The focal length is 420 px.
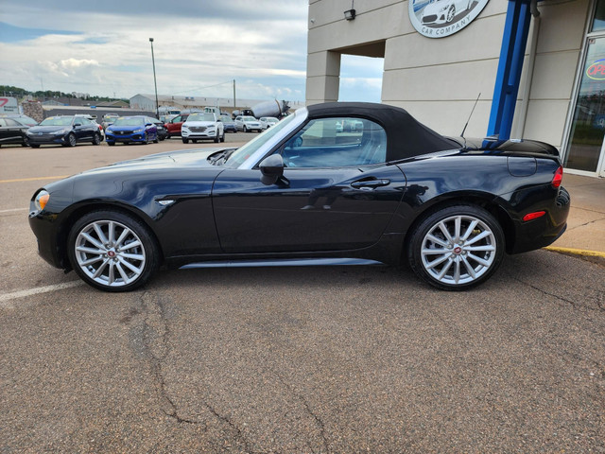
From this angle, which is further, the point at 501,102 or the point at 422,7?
the point at 422,7

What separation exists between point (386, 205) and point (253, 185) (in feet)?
3.33

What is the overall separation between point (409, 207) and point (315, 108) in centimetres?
110

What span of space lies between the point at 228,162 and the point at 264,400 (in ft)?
6.73

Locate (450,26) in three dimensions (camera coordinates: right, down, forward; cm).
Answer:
(342, -462, 977)

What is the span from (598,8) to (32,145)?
19.0 meters

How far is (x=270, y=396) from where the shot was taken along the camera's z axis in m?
2.14

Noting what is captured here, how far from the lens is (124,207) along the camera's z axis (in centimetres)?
320

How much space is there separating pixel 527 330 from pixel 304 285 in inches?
64.7

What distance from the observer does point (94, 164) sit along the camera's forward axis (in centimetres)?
1160

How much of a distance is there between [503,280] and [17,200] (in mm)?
7068

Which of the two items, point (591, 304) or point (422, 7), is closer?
point (591, 304)

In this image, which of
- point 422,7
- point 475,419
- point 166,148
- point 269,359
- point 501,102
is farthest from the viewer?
point 166,148

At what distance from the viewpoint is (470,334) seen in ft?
8.94

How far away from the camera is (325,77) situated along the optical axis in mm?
14742

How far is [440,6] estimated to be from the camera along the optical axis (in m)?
9.93

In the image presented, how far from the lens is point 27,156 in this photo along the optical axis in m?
13.7

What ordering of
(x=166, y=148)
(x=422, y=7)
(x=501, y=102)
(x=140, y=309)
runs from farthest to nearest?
(x=166, y=148)
(x=422, y=7)
(x=501, y=102)
(x=140, y=309)

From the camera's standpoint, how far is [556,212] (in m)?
3.36

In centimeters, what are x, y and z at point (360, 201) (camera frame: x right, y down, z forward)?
(44, -19, 320)

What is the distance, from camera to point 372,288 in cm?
343

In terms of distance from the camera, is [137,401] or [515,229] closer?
[137,401]

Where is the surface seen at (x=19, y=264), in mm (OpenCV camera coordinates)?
(-2651, 350, 3957)
